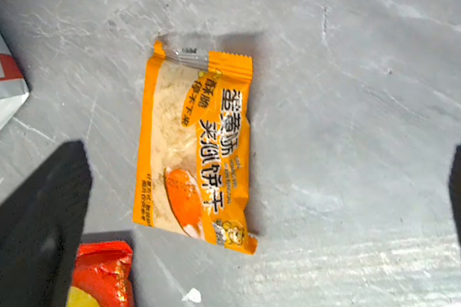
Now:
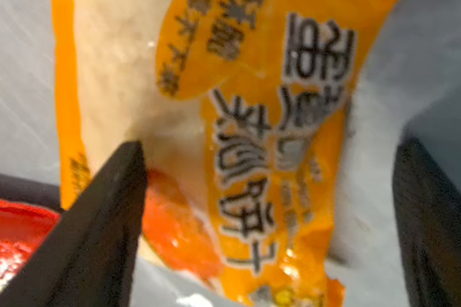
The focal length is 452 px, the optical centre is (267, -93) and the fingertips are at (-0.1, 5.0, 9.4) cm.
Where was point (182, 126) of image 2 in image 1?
[189, 140]
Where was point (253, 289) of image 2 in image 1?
[214, 220]
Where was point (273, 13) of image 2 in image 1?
[218, 89]
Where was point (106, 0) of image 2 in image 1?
[165, 96]
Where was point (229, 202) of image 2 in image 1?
[204, 171]
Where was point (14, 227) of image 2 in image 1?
[98, 260]
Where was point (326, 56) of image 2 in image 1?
[233, 101]
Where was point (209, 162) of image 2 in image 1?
[197, 155]
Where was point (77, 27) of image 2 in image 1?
[153, 110]
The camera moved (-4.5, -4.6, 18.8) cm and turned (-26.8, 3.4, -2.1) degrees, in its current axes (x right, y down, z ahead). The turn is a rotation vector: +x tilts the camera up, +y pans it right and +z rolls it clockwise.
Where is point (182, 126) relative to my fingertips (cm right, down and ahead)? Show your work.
Same point in image 1: (189, 140)
Lens distortion: small, but non-square pixels can throw off triangulation
Estimated depth ≈ 8.7 cm
Right of the camera ≈ -1.7 cm
Down from the camera ≈ 4.0 cm
From the fingertips = (right, down, depth) − fingertips = (-1.7, 4.0, 8.7) − (-0.1, 5.0, 9.4) = (-1.6, -1.0, -0.7) cm
If I closed now, would that point be between the fingertips? maybe
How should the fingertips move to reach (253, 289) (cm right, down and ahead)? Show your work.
Same point in image 1: (214, 220)
Lens distortion: small
Without the rotation = (214, 220) rotated by (26.8, -3.4, 2.1) degrees = (191, -31)
Parallax in y = -31 − 289 = -320 px
Pixels from centre = -31 − (-93) = 62 px
Depth = (focal length × move down − pixels from centre × move ahead) ÷ parallax = (452 × (-4.6) − 62 × 18.8) ÷ (-320) = (-2079.2 − 1165.6) ÷ (-320) = -3244.8 ÷ (-320) = 10.1 cm
Right of the camera ≈ -0.3 cm
Down from the camera ≈ 8.0 cm
From the fingertips = (right, down, depth) − fingertips = (-0.3, 8.0, 10.1) − (-0.1, 5.0, 9.4) = (-0.2, 3.0, 0.7) cm
If I closed now, would that point be between the fingertips? no
